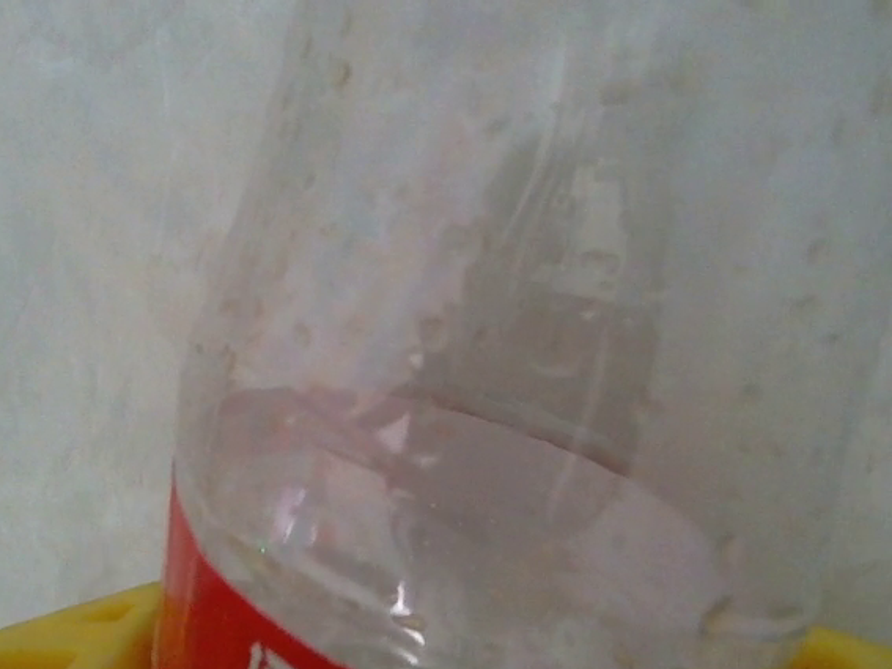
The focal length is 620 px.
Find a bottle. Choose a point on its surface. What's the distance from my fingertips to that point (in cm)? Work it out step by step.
Where the fingertips would meet: at (405, 613), depth ≈ 9.3 cm
Bottle: at (529, 395), depth ≈ 9.5 cm
Ahead = object depth − fingertip depth = 9.5 − 9.3 = 0.2 cm
Right of the fingertips ≈ 1.9 cm
Down from the fingertips ≈ -3.3 cm
Straight-line distance = √(ahead² + right² + down²) = √(0.2² + 1.9² + (-3.3)²) = 3.8 cm
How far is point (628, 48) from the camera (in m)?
0.082
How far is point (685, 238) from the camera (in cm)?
8.6
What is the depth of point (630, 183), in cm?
8.7
